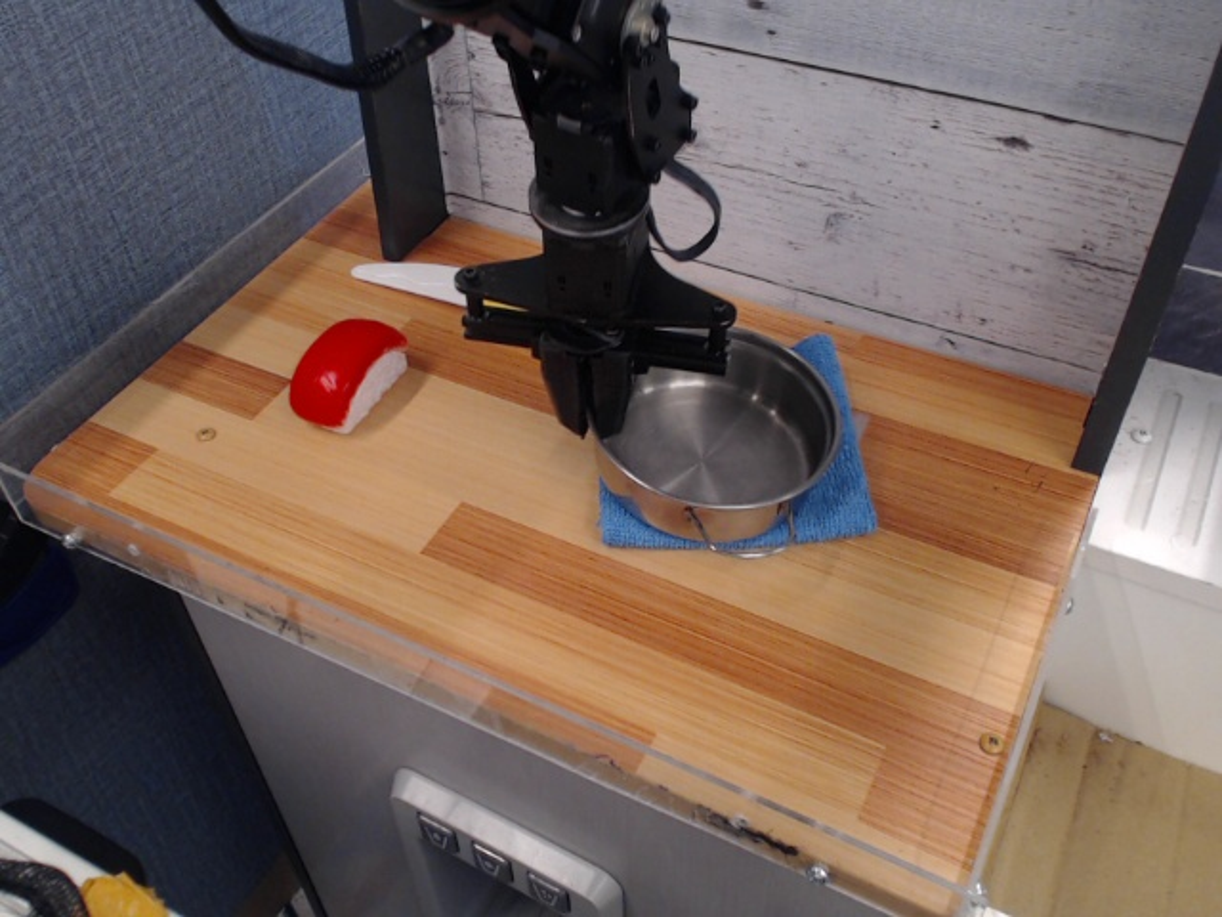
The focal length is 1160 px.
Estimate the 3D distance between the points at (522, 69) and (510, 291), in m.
0.089
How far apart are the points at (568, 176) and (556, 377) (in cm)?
9.0
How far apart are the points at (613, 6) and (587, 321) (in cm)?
12.6
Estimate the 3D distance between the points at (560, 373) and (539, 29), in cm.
16.1
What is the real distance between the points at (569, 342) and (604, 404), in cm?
2.9
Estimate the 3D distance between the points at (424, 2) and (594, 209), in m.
0.116
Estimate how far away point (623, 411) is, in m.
0.444
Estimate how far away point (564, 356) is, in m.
0.427
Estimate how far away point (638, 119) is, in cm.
34.4
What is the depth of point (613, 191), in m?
0.367
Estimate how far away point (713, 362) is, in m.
0.425
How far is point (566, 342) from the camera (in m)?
0.429
